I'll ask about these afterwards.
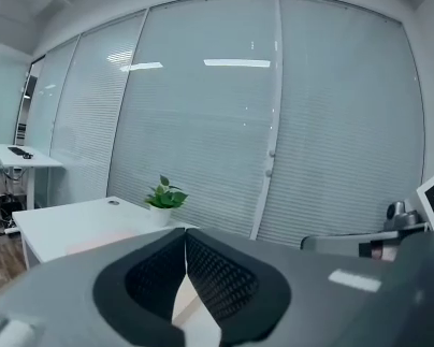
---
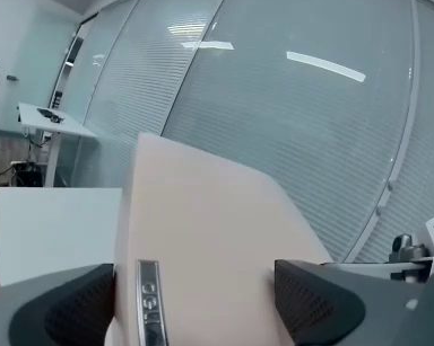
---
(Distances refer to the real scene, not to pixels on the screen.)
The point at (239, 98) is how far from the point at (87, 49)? 93.3 inches
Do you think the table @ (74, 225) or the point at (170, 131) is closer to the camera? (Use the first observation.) the table @ (74, 225)
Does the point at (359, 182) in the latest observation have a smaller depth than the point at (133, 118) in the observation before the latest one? yes
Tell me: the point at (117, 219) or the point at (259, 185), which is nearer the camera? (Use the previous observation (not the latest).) the point at (117, 219)
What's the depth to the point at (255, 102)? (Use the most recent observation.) 29.7 inches
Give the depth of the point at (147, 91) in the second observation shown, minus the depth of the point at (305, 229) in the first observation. 6.0 inches
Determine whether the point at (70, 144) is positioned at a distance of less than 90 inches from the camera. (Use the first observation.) yes
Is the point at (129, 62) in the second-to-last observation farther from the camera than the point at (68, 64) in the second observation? no
